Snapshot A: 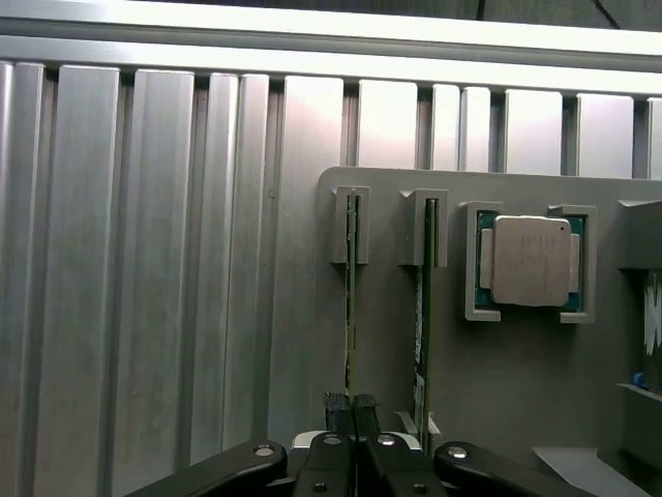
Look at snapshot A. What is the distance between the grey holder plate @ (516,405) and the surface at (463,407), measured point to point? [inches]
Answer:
Roughly 1.1 inches.
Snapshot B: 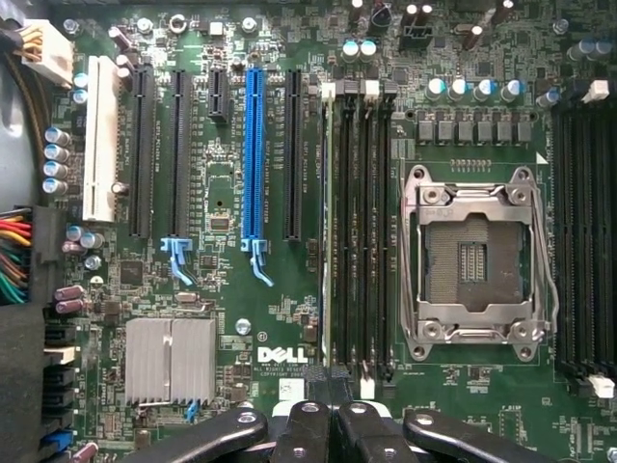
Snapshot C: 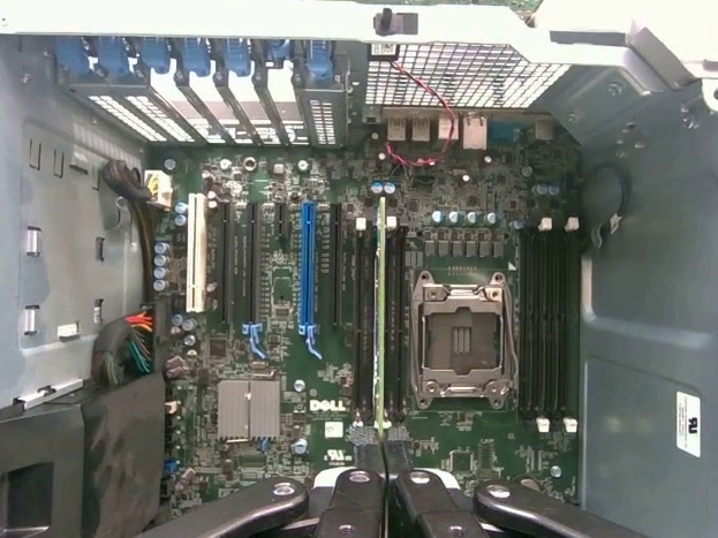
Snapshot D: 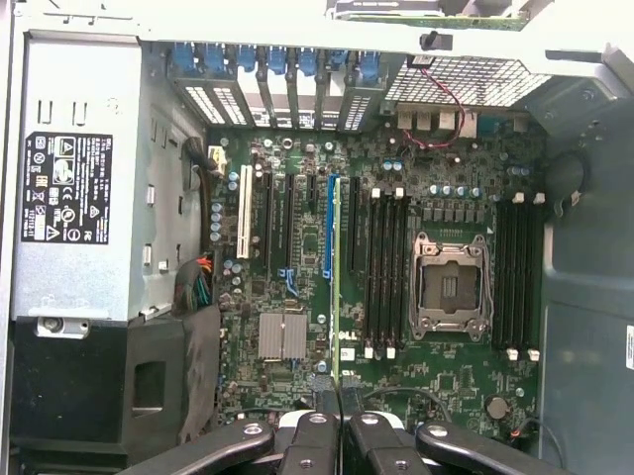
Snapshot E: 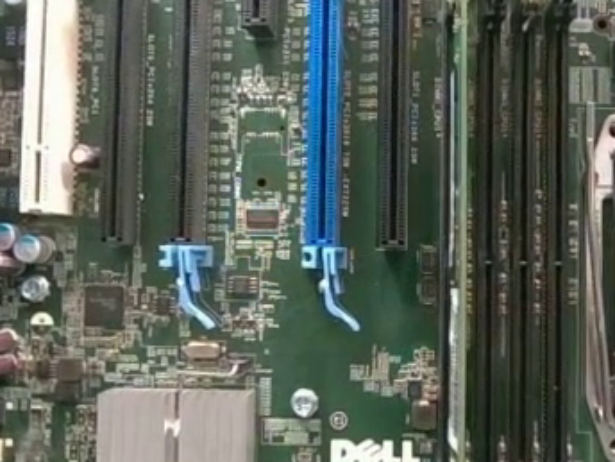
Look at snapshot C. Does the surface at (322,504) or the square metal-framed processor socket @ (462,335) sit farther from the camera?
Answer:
The square metal-framed processor socket @ (462,335).
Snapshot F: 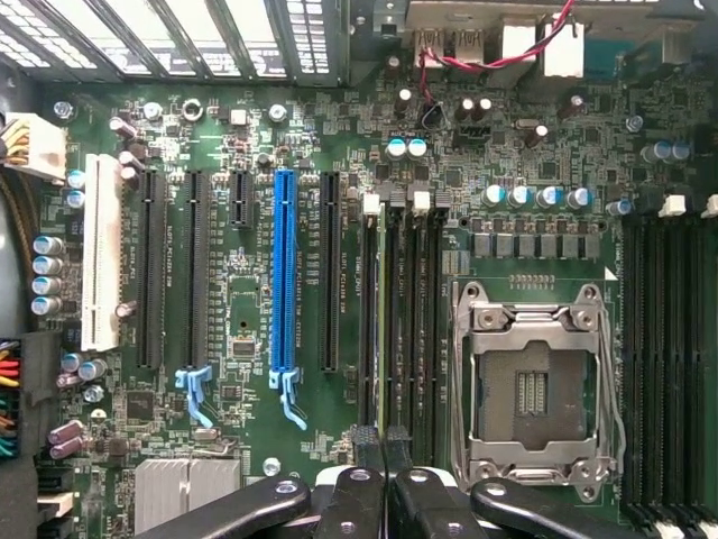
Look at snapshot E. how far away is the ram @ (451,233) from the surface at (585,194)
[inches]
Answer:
Roughly 1.7 inches.
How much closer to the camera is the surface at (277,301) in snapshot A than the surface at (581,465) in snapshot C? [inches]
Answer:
5.0 inches.
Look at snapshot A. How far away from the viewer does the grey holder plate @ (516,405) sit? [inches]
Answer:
Roughly 8.2 inches.
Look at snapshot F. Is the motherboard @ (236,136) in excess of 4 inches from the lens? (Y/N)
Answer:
Y.
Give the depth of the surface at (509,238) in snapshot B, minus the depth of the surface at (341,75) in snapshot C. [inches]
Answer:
-1.3 inches.
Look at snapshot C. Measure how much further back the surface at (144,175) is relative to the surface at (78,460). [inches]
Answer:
Roughly 4.7 inches.
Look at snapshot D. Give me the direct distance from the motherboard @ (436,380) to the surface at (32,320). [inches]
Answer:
Roughly 13.0 inches.
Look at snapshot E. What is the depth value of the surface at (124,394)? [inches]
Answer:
Roughly 8.4 inches.
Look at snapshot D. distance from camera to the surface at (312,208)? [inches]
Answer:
Roughly 14.7 inches.
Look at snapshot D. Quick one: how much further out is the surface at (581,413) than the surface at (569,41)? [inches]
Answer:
Roughly 2.8 inches.
